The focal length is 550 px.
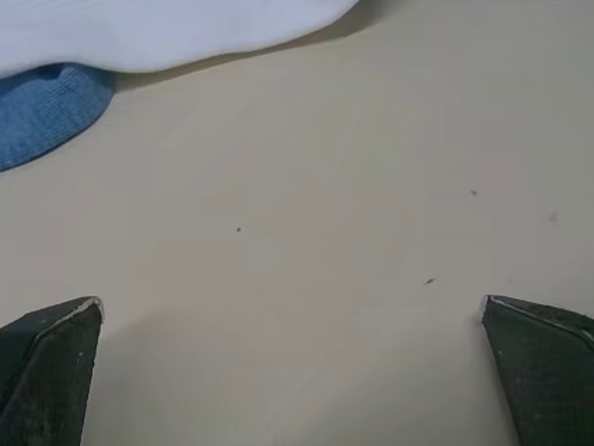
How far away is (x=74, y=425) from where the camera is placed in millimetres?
79

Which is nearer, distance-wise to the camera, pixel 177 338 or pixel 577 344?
pixel 577 344

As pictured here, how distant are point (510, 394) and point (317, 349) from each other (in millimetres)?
35

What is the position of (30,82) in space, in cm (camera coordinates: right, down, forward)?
(-8.3, -4.4, 16.8)

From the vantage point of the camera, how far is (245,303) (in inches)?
4.52

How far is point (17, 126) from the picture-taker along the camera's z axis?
16.0 cm

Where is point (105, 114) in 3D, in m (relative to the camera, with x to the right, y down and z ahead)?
(-0.060, -0.034, 0.172)

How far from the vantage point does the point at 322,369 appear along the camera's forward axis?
0.105 metres

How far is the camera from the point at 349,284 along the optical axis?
0.120 m

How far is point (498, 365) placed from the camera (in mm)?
102

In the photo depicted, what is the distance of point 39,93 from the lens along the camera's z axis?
0.543ft

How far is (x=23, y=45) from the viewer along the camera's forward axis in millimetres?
174

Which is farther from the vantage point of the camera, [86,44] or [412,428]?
[86,44]

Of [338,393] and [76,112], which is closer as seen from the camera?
[338,393]

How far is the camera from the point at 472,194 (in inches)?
5.57

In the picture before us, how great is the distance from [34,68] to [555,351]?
0.166 metres

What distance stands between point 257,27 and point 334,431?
146mm

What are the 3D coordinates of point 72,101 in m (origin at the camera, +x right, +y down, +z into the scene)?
(-0.069, -0.037, 0.166)

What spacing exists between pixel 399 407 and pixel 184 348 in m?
0.042

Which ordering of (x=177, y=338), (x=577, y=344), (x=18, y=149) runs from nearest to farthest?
(x=577, y=344) → (x=177, y=338) → (x=18, y=149)

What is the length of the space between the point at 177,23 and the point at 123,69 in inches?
1.23

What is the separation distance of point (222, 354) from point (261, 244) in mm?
30

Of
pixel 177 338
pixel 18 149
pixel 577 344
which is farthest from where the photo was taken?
pixel 18 149
